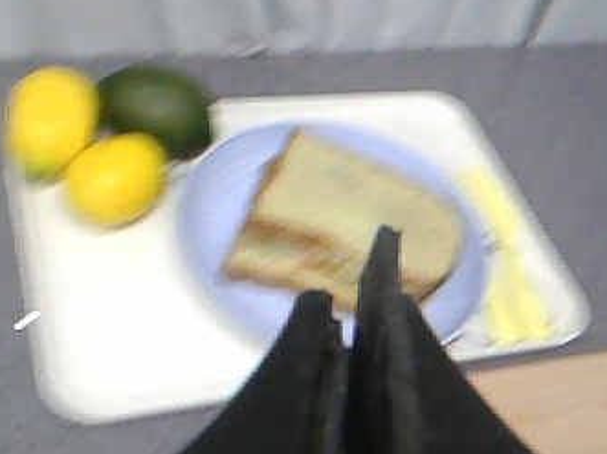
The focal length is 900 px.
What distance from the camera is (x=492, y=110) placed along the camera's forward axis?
0.831 metres

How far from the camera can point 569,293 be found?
2.253 ft

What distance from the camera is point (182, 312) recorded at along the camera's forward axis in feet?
2.030

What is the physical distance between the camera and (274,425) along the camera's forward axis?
0.088 metres

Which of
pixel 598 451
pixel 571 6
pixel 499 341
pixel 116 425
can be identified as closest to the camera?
pixel 116 425

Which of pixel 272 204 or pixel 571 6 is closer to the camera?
pixel 272 204

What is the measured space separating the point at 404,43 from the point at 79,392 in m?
0.466

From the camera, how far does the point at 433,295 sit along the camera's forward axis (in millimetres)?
639

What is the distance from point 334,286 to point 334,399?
0.513 meters

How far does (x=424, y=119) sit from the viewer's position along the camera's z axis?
79.7cm

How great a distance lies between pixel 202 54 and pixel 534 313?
36.9cm

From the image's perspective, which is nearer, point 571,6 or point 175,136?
point 175,136

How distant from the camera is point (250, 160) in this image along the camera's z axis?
719 mm

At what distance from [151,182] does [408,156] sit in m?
0.215

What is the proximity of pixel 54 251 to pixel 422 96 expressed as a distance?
35.5 cm

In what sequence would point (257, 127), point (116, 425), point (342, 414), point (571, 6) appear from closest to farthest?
point (342, 414)
point (116, 425)
point (257, 127)
point (571, 6)

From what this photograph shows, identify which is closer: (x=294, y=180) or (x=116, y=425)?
(x=116, y=425)

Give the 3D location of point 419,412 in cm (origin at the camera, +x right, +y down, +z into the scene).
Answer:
(1.1, 1.8, 8.8)

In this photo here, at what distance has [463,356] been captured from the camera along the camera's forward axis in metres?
0.626

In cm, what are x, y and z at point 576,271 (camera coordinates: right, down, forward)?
(22.0, 3.6, 71.7)

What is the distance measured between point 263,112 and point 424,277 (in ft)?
0.760

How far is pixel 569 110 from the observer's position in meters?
0.853

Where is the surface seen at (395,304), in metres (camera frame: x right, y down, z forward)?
(0.011, 0.010, 0.112)
